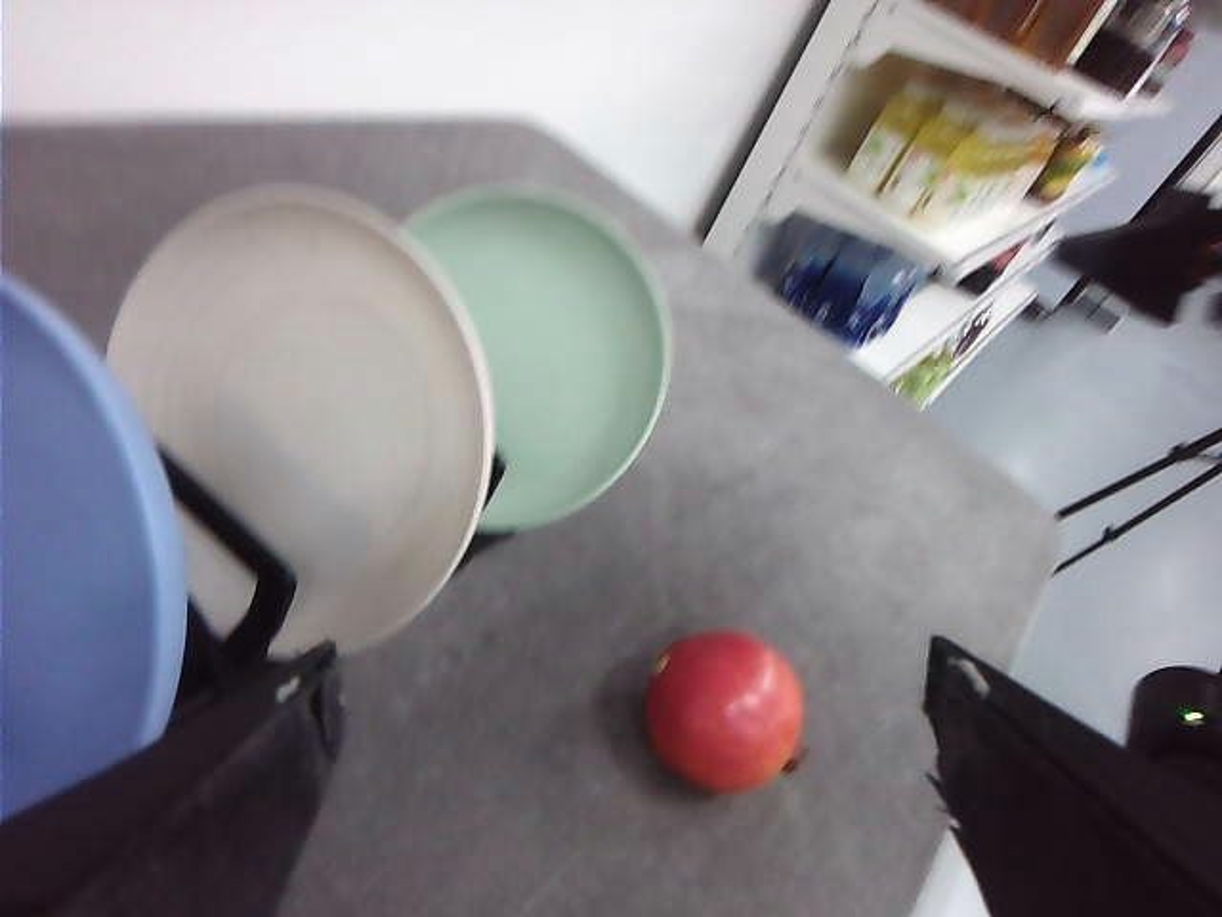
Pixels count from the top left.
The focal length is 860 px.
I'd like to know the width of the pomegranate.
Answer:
roughly 3.1 inches
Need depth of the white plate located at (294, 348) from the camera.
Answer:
roughly 15.9 inches
